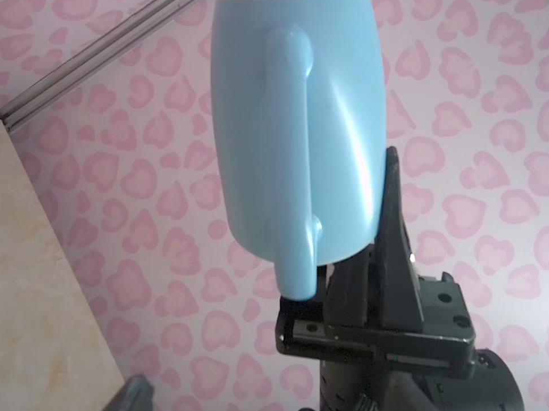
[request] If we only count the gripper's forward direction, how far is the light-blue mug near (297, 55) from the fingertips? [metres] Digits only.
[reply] 0.072
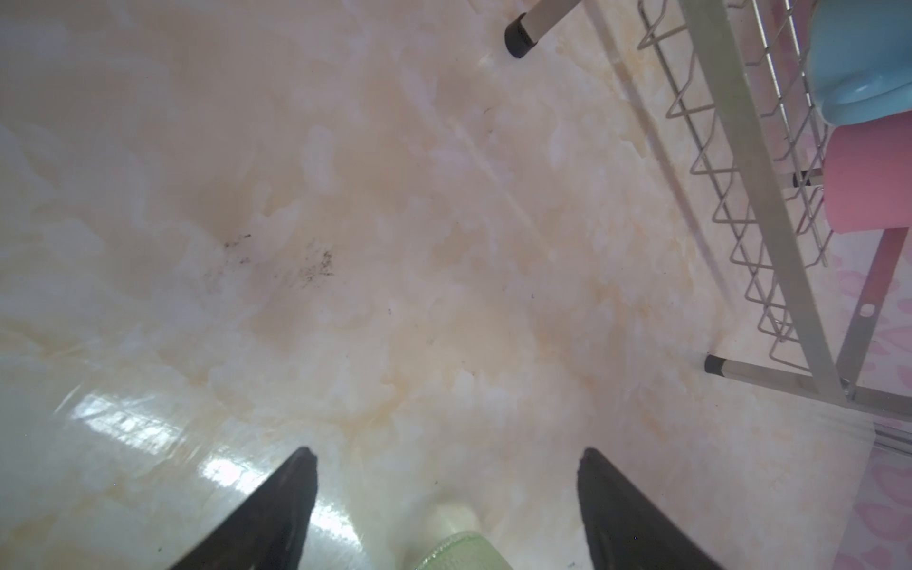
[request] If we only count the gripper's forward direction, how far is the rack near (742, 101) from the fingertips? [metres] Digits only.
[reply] 0.081
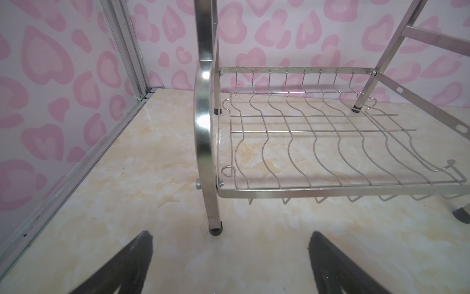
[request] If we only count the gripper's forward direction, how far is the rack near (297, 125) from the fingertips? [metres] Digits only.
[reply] 0.253
